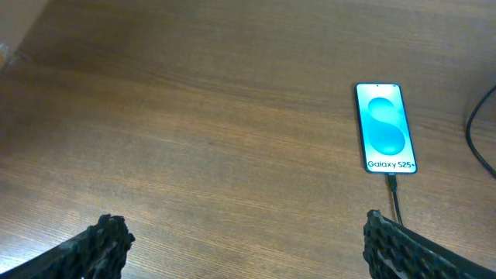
### What about the phone at pixel (388, 152), within 20 cm of the jaw tips?
a. Yes
b. No
b.

